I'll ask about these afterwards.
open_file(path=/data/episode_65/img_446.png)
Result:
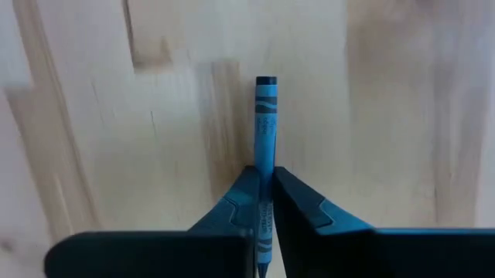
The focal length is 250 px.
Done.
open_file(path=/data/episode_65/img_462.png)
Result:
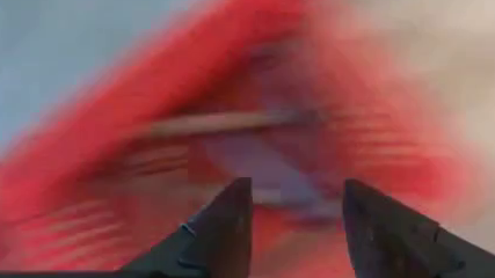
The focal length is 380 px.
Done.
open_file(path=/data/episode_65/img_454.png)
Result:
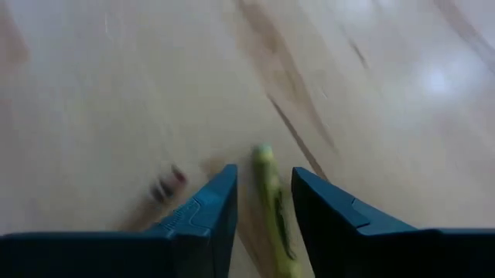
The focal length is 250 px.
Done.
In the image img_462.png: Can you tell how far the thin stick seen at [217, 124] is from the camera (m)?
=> approx. 0.192 meters
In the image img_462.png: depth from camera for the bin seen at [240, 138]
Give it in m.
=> approx. 0.191 meters
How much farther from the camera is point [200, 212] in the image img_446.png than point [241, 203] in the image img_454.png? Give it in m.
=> 0.020 meters
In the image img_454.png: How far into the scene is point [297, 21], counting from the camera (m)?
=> approx. 0.114 meters
